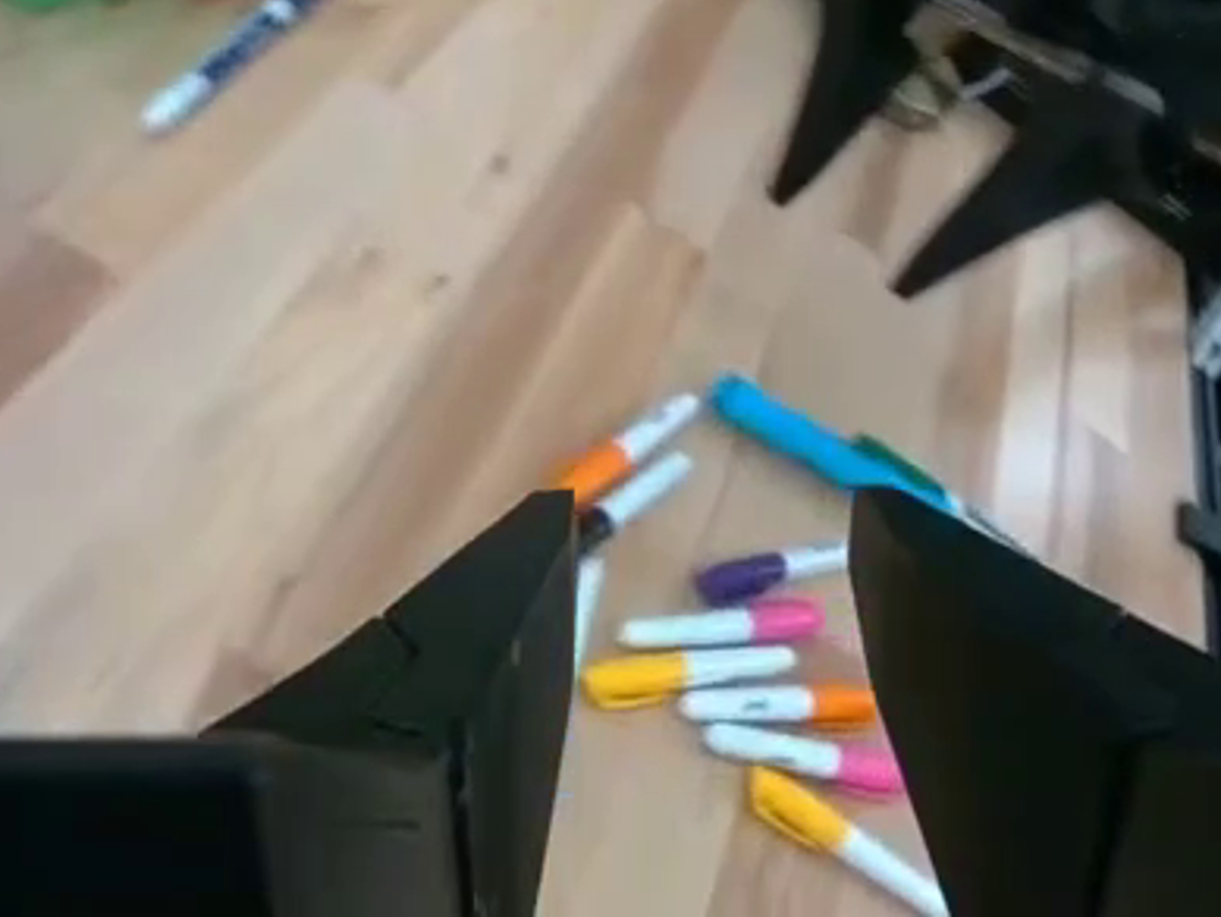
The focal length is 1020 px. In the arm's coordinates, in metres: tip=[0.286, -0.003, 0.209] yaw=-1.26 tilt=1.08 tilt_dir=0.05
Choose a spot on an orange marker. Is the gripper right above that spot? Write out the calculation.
Orange marker: at (607, 463)
Where the gripper would land: (304, 900)
Gap right in the picture ≈ 0.077 m
Gap up in the picture ≈ 0.149 m
Picture right, in the arm's axes = (cos(yaw), sin(yaw)) = (cos(-1.26), sin(-1.26)) = (0.306, -0.952)
Picture up, in the arm's axes = (-sin(yaw), cos(yaw)) = (0.952, 0.306)
Move = gap right * picture right + gap up * picture up = 0.077 * (0.306, -0.952) + 0.149 * (0.952, 0.306) = (0.165, -0.028) m
New position = tip + move = (0.286, -0.003) + (0.165, -0.028) = (0.451, -0.031) m
Length of the move = sqrt(0.165^2 + (-0.028)^2) = 0.167 m
Lined up (within 0.02 m)? 0.167 >= 0.02, so no
